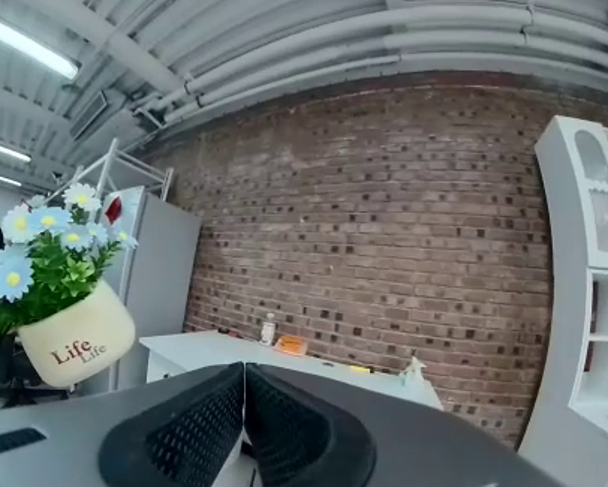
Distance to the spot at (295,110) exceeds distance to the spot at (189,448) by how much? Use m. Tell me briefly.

1.5 m, approximately.

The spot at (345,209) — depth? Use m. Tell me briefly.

Depth: 1.3 m.

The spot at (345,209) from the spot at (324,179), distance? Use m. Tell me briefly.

Around 0.2 m, point to point.

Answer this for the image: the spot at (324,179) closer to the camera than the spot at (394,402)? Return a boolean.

False

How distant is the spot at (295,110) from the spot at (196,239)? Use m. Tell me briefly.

~1.2 m

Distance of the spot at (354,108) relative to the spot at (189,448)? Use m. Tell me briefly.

Around 1.7 m, point to point.

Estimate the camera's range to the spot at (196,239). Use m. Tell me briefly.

Approximately 1.5 m.

